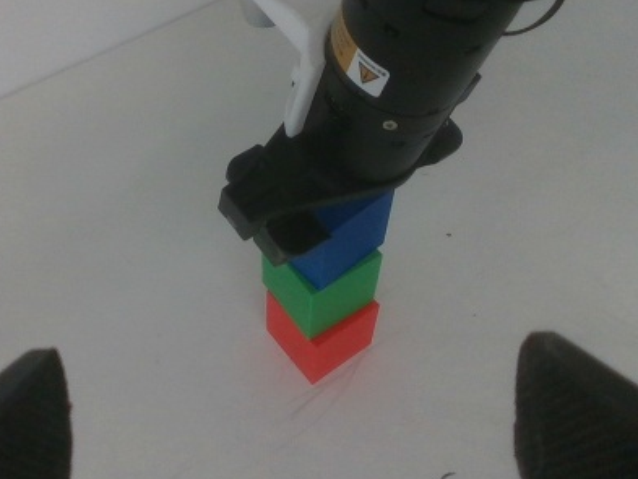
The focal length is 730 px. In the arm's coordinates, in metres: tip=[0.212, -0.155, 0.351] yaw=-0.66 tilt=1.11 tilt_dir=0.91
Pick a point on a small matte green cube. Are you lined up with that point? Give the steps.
Small matte green cube: pixel (315, 307)
Spot straight below the gripper: below the image
Offset right in the image ≈ 0.016 m
Offset up in the image ≈ 0.173 m
Image right, in the arm's axes = (cos(yaw), sin(yaw)) = (cos(-0.66), sin(-0.66)) = (0.790, -0.613)
Image up, in the arm's axes = (-sin(yaw), cos(yaw)) = (0.613, 0.790)
Move = offset right × image right + offset up × image up = 0.016 × (0.790, -0.613) + 0.173 × (0.613, 0.790) = (0.119, 0.127) m
New position = tip + move = (0.212, -0.155) + (0.119, 0.127) = (0.331, -0.028) m
Distance to move = √(0.119² + 0.127²) = 0.174 m
Lined up (within 0.02 m)? 0.174 ≥ 0.02, so no
